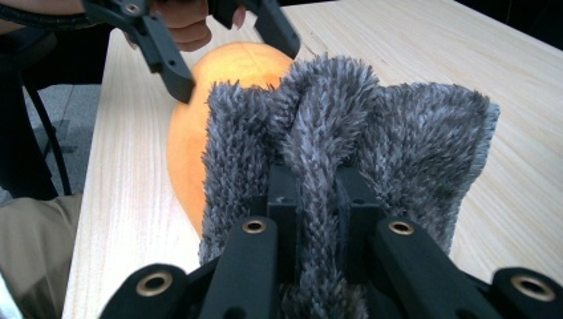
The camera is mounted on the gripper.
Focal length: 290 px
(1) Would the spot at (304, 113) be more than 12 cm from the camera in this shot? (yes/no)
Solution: No
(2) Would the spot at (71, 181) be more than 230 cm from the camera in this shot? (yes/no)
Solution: No
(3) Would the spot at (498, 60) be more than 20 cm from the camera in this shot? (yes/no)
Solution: Yes
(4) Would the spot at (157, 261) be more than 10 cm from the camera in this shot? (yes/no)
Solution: Yes
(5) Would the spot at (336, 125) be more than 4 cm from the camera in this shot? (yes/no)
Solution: Yes
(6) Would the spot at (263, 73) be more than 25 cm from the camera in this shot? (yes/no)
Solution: No
